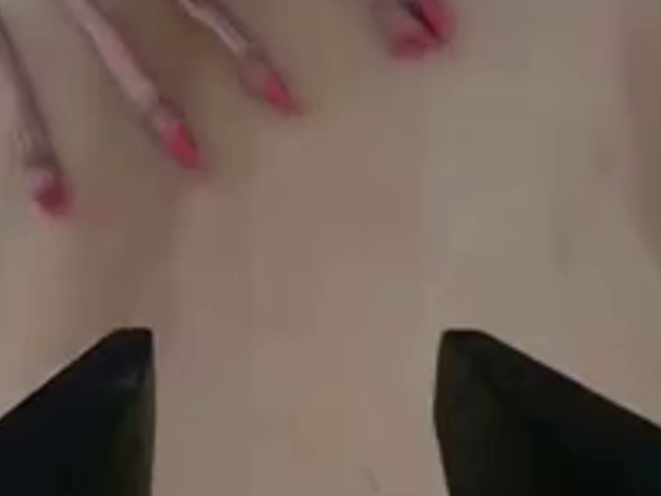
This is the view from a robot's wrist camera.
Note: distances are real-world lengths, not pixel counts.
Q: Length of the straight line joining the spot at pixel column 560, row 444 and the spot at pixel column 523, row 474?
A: 7 mm
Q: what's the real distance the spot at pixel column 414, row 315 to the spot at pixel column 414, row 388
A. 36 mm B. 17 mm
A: B
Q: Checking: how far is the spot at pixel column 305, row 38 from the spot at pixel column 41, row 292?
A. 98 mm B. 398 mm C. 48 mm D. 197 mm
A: A
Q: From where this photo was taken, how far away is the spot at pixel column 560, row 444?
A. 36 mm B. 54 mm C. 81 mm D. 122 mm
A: C
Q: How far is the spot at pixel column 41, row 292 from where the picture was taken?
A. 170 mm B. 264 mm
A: B
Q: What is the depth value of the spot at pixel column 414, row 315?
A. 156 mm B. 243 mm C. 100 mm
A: B
